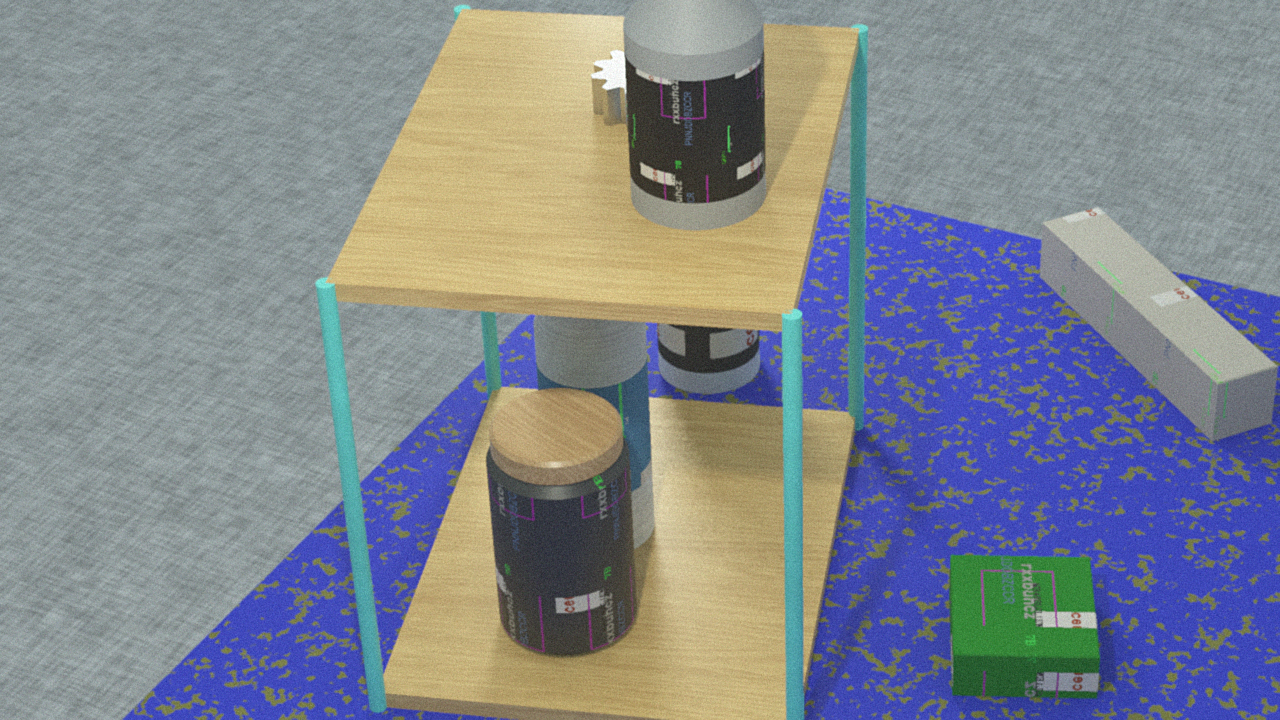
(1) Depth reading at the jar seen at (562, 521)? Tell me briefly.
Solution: Around 1.36 metres.
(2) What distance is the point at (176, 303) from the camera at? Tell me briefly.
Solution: Somewhere near 3.17 metres.
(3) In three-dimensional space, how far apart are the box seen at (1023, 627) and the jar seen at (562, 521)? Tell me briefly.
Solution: My estimate is 0.25 metres.
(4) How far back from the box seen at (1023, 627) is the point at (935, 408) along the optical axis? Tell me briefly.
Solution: Something like 0.21 metres.
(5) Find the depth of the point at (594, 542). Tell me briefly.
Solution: It's 1.37 metres away.
